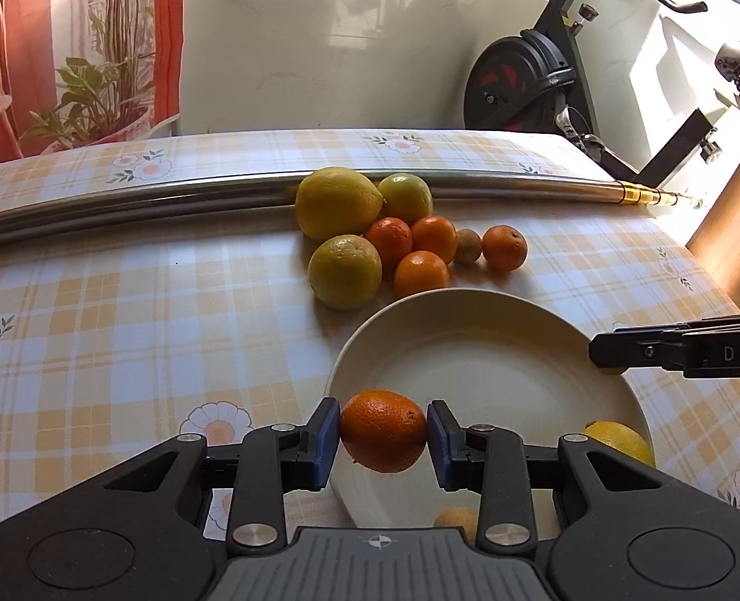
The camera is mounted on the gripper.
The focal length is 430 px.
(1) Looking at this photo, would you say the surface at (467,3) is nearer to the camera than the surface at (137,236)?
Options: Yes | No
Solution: No
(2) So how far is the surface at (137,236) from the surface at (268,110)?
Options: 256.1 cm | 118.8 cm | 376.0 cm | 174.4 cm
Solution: 118.8 cm
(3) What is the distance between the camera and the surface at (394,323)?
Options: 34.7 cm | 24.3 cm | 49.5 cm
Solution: 24.3 cm
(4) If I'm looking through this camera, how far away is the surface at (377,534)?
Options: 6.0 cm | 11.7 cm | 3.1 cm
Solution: 6.0 cm
